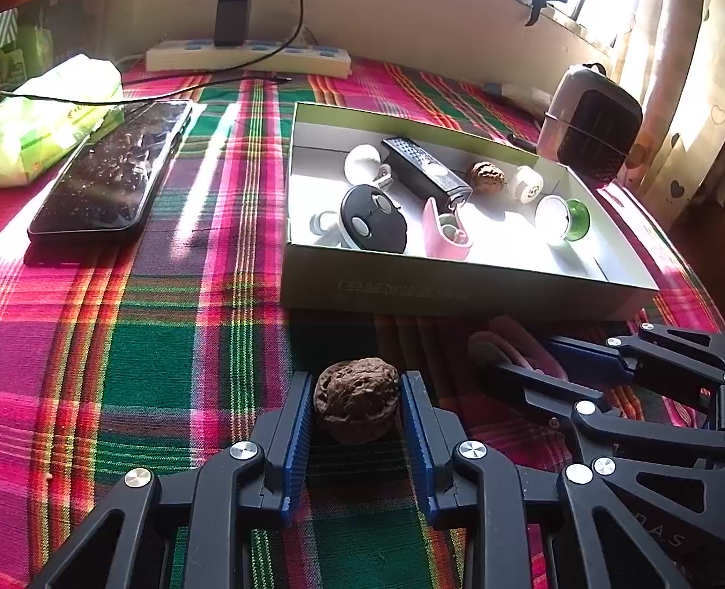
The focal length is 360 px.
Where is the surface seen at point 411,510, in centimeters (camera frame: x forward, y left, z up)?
(10.9, -1.7, -7.6)

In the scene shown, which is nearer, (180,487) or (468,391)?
(180,487)

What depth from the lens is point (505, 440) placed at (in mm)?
134

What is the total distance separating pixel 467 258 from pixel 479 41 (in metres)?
0.519

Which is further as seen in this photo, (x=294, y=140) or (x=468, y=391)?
(x=294, y=140)

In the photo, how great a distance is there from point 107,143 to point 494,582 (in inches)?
11.15

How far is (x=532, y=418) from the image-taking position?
122mm

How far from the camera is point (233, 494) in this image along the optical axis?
0.063 meters

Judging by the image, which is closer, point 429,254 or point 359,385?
point 359,385

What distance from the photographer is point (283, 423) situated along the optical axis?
0.089 metres

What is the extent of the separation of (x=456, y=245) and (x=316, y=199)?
8.4cm

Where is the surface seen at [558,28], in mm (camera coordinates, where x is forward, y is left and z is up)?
(455, -374, 501)

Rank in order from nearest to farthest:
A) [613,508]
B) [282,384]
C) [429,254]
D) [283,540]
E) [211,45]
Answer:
1. [613,508]
2. [283,540]
3. [282,384]
4. [429,254]
5. [211,45]

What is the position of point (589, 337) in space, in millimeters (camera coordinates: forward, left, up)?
(189, -142, -27)

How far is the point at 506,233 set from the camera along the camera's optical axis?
23.0 centimetres

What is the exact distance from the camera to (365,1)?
40.8 centimetres

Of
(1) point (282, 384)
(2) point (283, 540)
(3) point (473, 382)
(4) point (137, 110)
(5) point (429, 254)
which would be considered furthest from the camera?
(4) point (137, 110)

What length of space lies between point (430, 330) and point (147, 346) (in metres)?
0.123

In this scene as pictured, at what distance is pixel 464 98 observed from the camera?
46.6 centimetres

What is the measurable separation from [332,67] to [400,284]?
1.157ft

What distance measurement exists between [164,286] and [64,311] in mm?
52

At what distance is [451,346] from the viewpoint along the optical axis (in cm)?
15.9

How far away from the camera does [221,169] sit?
205 millimetres
